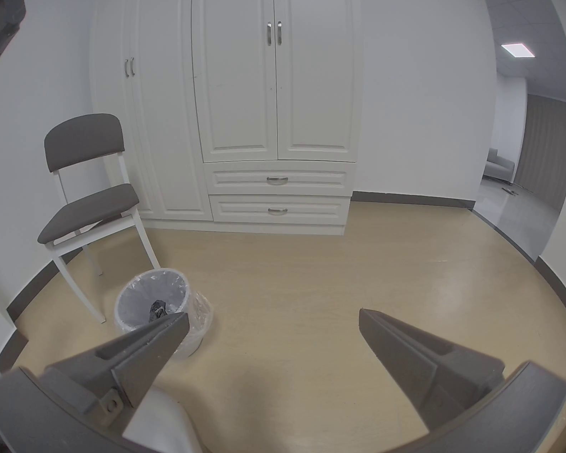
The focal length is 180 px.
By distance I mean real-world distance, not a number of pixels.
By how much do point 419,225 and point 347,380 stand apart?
1236mm

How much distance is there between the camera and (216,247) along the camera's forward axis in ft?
3.302

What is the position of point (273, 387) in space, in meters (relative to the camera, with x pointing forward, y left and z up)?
(0.434, 0.020, -0.467)

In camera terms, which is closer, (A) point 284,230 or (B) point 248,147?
(B) point 248,147

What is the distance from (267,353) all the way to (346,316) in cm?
31.8

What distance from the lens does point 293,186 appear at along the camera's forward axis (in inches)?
37.28

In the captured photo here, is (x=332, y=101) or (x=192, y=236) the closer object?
(x=332, y=101)

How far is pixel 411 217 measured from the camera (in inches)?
52.12

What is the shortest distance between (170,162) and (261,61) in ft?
2.332

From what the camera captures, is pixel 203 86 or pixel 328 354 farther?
pixel 203 86

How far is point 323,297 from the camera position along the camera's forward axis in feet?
2.390

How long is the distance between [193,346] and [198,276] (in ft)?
1.270

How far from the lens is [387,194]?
151.8 centimetres

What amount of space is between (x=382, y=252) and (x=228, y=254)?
85.2 centimetres

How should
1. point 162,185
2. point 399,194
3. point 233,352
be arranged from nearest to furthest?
1. point 233,352
2. point 162,185
3. point 399,194

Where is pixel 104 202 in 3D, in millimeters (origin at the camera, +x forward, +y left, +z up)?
(495, 650, 85)

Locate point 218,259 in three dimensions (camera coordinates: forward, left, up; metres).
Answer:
(0.924, 0.335, -0.172)

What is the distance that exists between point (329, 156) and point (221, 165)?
550 millimetres

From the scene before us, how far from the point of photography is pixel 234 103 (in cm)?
74.8

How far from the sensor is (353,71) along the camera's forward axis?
2.128 feet

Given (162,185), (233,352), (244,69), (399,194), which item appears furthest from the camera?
(399,194)

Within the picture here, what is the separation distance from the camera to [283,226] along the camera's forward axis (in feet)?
3.588

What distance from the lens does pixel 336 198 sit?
977 mm
